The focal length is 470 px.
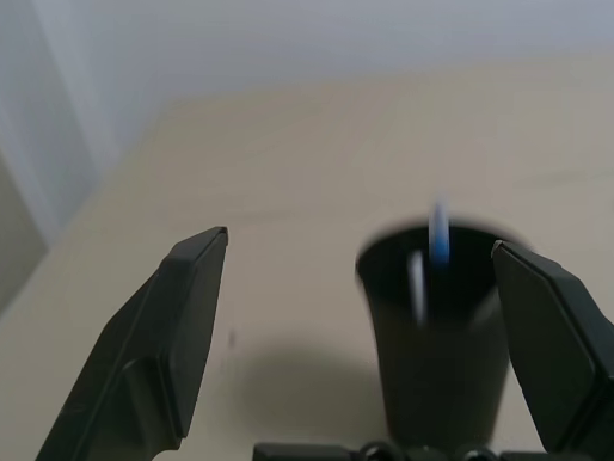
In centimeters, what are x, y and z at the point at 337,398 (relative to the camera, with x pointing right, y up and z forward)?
(2.0, -11.2, 31.5)

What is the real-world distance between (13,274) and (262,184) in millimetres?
613

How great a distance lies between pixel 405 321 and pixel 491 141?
519 millimetres

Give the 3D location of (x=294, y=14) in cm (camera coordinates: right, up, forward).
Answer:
(-2.5, 43.2, 93.5)

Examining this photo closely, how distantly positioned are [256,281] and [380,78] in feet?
2.272

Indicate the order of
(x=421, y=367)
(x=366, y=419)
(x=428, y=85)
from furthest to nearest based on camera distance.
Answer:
1. (x=428, y=85)
2. (x=366, y=419)
3. (x=421, y=367)

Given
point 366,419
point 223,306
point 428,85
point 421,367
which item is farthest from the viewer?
point 428,85

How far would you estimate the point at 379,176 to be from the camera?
60.6cm

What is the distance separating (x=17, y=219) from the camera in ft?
3.131

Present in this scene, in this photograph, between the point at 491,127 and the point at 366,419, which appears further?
the point at 491,127

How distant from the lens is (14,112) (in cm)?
93.4

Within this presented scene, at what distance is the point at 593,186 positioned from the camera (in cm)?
50.0

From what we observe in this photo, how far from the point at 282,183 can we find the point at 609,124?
46.1 cm

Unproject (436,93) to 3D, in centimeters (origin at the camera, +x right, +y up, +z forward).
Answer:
(24.0, 25.5, 86.4)

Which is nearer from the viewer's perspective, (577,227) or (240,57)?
(577,227)

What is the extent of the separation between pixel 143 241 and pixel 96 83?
59.1 centimetres

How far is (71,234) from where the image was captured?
0.601 metres

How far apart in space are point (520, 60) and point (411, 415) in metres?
0.955

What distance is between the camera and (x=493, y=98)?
796 millimetres

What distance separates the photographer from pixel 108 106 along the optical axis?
39.78 inches

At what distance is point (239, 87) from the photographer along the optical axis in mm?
1015

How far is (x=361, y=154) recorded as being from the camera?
67.7 cm

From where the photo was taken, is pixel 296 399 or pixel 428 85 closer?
pixel 296 399
